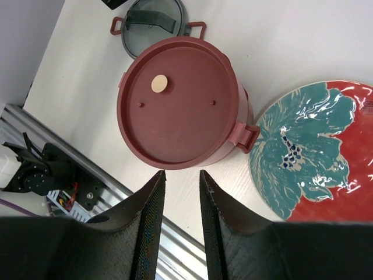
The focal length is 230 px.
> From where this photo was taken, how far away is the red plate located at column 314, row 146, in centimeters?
Around 32.9 cm.
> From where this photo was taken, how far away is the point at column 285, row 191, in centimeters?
Around 33.7 cm.
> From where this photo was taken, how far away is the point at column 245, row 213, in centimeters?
Around 8.1 cm.
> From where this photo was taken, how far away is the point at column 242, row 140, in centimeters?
Around 27.3 cm.
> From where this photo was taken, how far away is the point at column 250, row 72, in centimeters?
Around 37.9 cm.
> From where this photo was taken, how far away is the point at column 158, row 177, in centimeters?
Around 13.2 cm.
